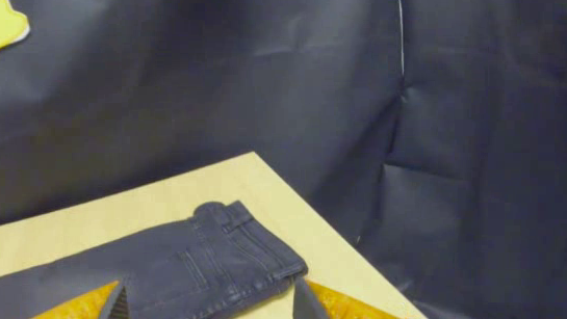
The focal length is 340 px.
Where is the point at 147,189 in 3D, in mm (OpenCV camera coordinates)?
(-255, 67, 590)

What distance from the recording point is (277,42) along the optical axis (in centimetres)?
62.5

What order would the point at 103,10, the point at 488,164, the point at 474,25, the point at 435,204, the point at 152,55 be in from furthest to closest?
the point at 435,204 > the point at 488,164 > the point at 474,25 > the point at 152,55 > the point at 103,10

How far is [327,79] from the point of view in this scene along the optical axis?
2.305ft

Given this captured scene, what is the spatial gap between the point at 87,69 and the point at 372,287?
54.7 centimetres

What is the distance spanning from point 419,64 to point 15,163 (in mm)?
893

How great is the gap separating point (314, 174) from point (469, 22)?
0.541 metres

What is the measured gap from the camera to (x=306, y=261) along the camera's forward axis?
0.411m

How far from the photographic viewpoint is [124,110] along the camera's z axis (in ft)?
1.724

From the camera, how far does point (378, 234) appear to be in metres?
1.034

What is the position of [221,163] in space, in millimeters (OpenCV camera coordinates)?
(-126, 10, 669)

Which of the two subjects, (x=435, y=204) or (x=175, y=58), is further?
(x=435, y=204)

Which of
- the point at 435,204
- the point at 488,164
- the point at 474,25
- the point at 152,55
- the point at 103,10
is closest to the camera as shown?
the point at 103,10

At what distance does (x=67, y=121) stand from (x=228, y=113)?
31.1 centimetres

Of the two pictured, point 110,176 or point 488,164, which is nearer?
point 110,176

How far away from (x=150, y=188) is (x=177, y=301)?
0.313 meters

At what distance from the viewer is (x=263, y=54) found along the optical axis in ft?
2.058

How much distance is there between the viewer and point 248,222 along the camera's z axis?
455 millimetres

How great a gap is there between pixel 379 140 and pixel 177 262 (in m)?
0.636

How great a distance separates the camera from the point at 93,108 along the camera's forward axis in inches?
19.24

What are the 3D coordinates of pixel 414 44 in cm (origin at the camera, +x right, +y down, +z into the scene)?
(32.4, -29.9, 70.5)

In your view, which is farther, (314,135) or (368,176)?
(368,176)

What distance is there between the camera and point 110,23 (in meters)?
0.435
